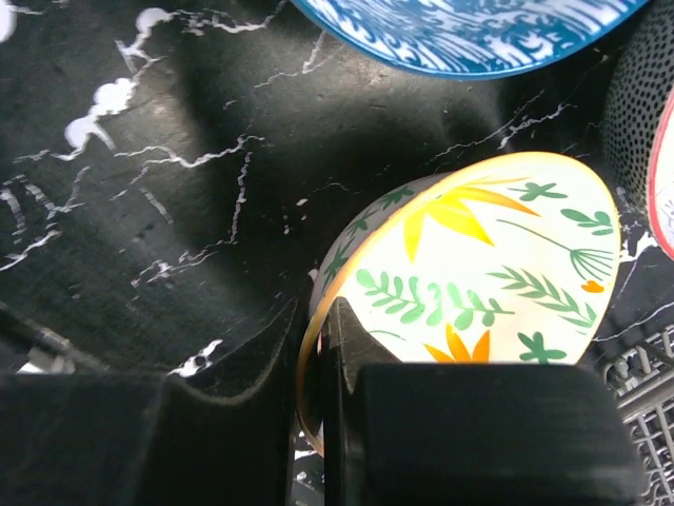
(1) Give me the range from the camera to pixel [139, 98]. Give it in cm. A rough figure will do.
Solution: The camera is 13 cm from pixel [139, 98].
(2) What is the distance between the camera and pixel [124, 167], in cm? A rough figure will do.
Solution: Depth: 14 cm.
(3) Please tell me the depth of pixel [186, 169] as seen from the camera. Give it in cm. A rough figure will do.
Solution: It's roughly 14 cm from the lens.
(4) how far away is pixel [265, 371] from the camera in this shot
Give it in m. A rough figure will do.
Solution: About 0.08 m from the camera.
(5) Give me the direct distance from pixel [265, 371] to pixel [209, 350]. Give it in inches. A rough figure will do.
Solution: It's about 5 in.
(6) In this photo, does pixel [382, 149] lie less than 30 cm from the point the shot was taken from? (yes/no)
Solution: yes
